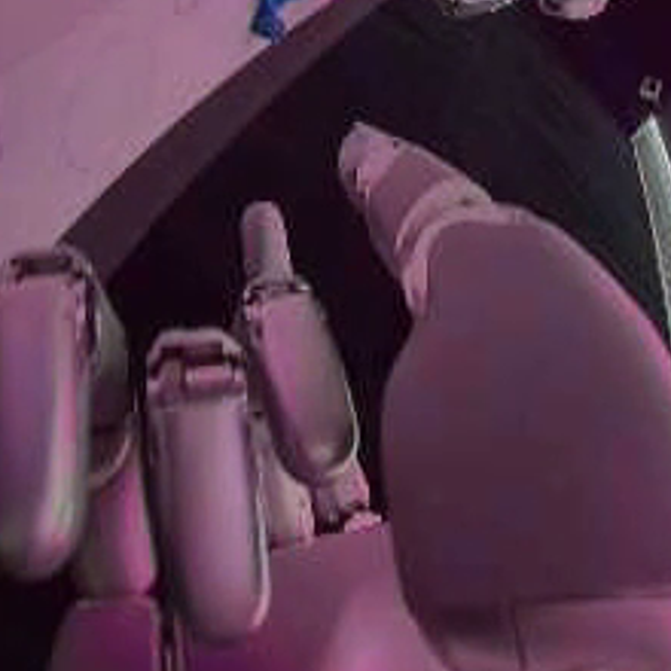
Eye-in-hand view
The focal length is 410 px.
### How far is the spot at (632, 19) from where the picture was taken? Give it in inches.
Approximately 68.8 in.

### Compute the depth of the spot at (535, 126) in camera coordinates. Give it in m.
Approximately 1.498 m.

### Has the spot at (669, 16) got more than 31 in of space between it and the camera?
Yes.

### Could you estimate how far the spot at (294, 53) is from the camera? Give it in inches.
Approximately 17.2 in.

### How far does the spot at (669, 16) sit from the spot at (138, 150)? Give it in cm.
Approximately 288.9 cm.

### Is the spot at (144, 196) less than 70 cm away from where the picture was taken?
Yes.

